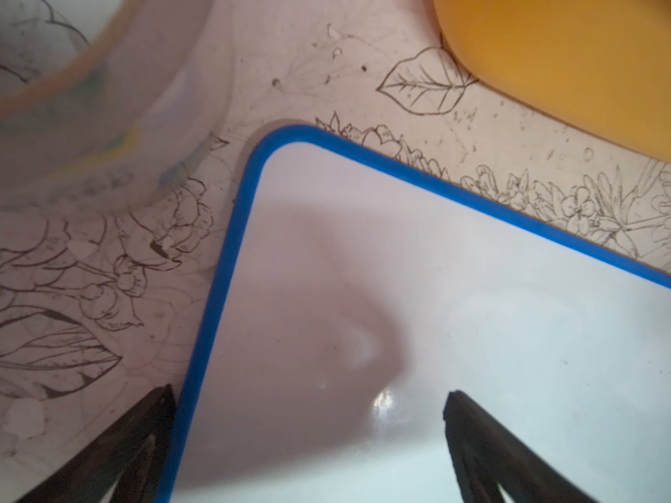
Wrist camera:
quick check: point (548,165) or point (32,324) closer to cam? Tell me briefly.
Point (32,324), by the look of it.
Pick the farther one: point (638,381) or point (455,394). Tell me briefly.
Point (638,381).
Depth reading at point (217,46)? Tell me briefly.
Around 9.4 centimetres.
What distance separates point (638,381) from point (217,46)? Answer in a sentence.
I get 24.7 centimetres.
Give me the depth of point (285,327). Tell me briefly.
Around 10.5 centimetres.
How far away from the viewer does point (306,157) sit? Answer in a sentence.
That's 10.5 centimetres.
